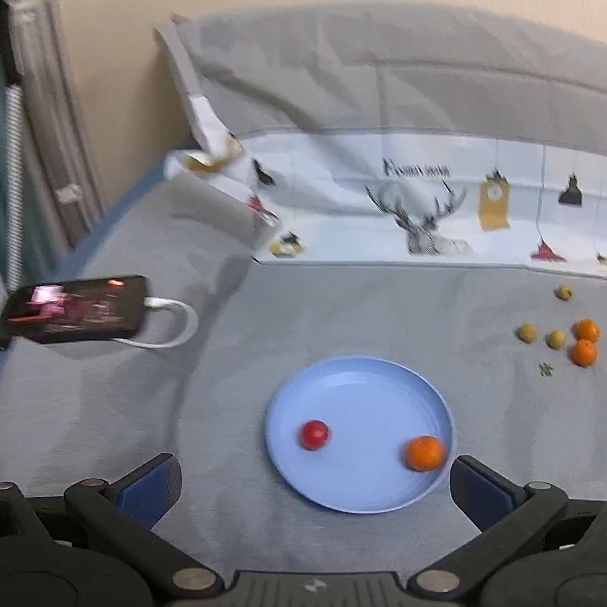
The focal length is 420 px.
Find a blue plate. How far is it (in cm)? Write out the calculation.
Position in the image: (374, 404)
Opposite edges: (266, 434), (455, 434)
Apparent size = 455 - 266 = 189 px
Real size ≈ 19.9 cm
Distance = focal length · real size / apparent size = 420 · 19.9 / 189 = 44.2 cm
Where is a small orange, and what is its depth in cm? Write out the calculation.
Position in the image: (424, 454)
Opposite edges: (405, 453), (446, 453)
Apparent size = 446 - 405 = 41 px
Real size ≈ 4.2 cm
Distance = focal length · real size / apparent size = 420 · 4.2 / 41 = 43.0 cm
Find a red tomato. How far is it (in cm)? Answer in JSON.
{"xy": [316, 432], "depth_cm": 42.2}
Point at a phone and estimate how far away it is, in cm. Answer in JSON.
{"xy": [105, 309], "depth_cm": 34.5}
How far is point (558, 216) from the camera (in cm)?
68.4
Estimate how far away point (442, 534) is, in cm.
36.3
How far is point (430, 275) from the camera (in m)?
0.642
